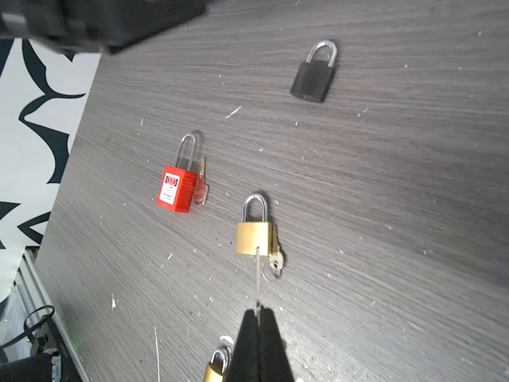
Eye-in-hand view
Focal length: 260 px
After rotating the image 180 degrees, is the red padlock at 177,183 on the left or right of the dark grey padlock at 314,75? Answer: Right
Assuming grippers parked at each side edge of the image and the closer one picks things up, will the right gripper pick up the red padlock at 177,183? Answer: No
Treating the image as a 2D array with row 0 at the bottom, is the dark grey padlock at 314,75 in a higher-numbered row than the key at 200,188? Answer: Yes
